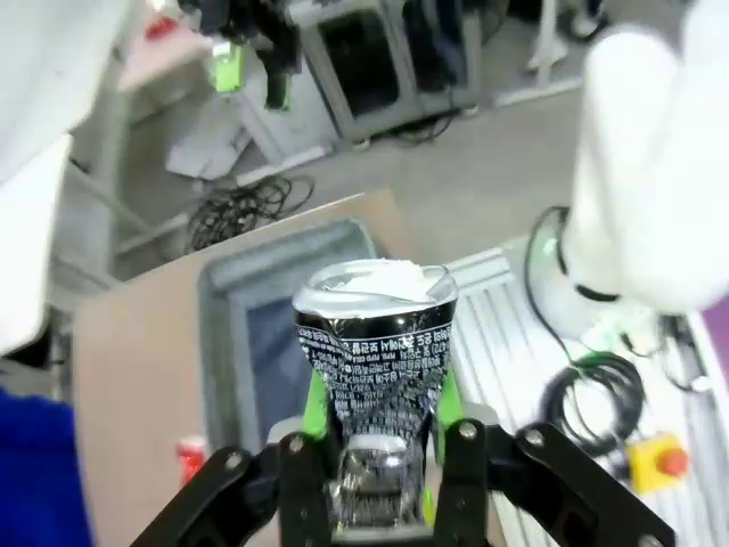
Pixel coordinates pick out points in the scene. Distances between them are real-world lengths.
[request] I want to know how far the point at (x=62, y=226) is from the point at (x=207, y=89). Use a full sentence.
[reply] From the point at (x=62, y=226) to the point at (x=207, y=89) it is 4.0 ft.
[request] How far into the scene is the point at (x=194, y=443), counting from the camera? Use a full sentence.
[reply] The z-distance from the camera to the point at (x=194, y=443) is 1.4 ft.
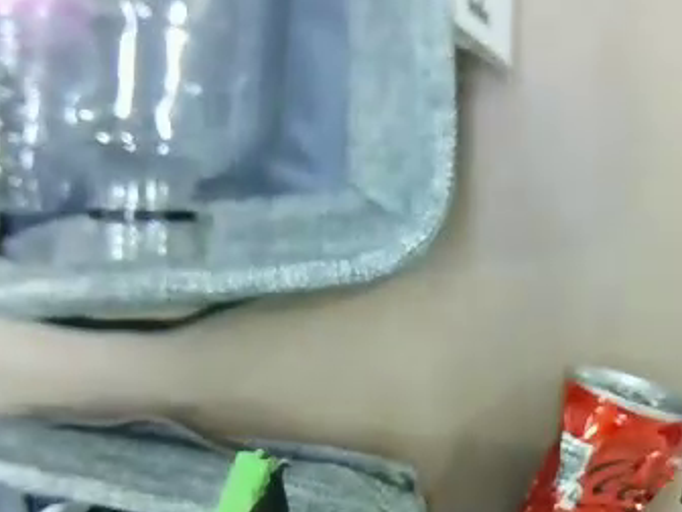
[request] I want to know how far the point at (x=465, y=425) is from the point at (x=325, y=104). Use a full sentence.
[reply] From the point at (x=465, y=425) to the point at (x=325, y=104) it is 0.5 ft.
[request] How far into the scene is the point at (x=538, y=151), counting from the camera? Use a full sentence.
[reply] The z-distance from the camera to the point at (x=538, y=151) is 0.9 ft.
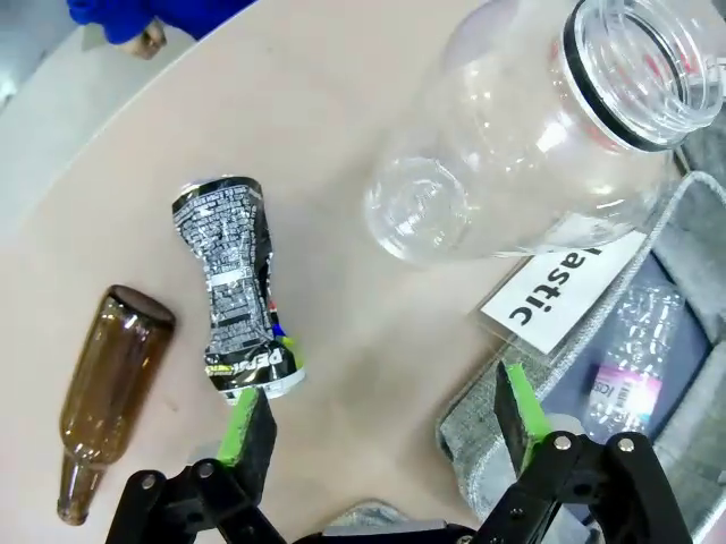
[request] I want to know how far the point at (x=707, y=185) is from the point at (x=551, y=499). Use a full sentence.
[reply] From the point at (x=707, y=185) to the point at (x=551, y=499) it is 0.9 ft.
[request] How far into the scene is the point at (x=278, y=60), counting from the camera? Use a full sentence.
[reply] The z-distance from the camera to the point at (x=278, y=60) is 0.9 ft.
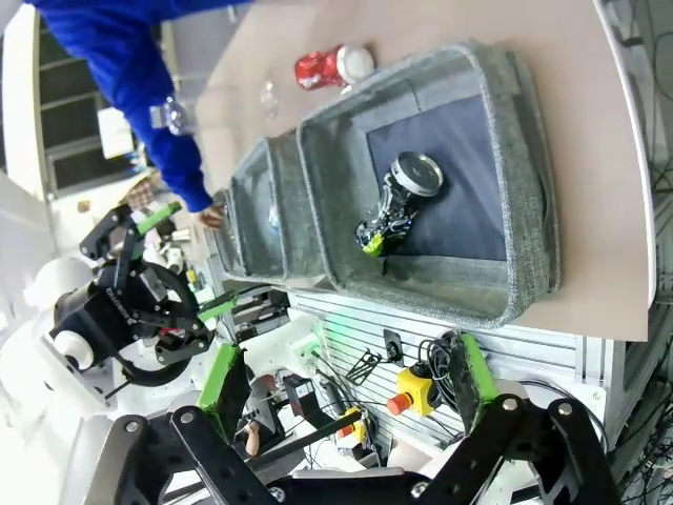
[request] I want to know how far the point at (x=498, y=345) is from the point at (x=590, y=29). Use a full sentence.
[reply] From the point at (x=498, y=345) to the point at (x=590, y=29) it is 1.6 ft.
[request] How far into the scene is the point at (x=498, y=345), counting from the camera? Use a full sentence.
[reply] The z-distance from the camera to the point at (x=498, y=345) is 1.8 ft.
